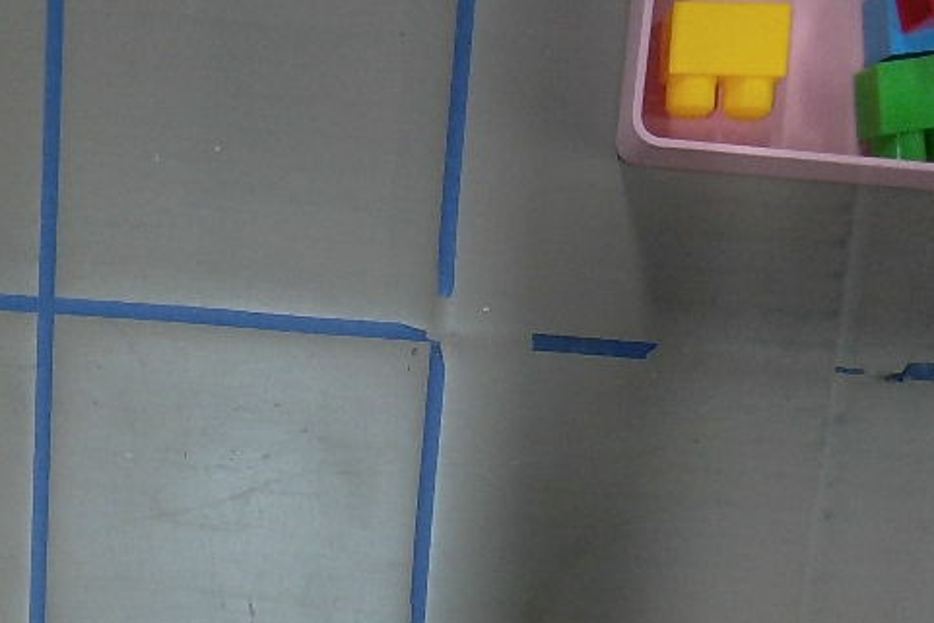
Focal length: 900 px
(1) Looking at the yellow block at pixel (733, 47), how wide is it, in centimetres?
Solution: It measures about 6.7 centimetres.
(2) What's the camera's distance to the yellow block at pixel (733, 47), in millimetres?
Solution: Roughly 486 millimetres from the viewpoint.
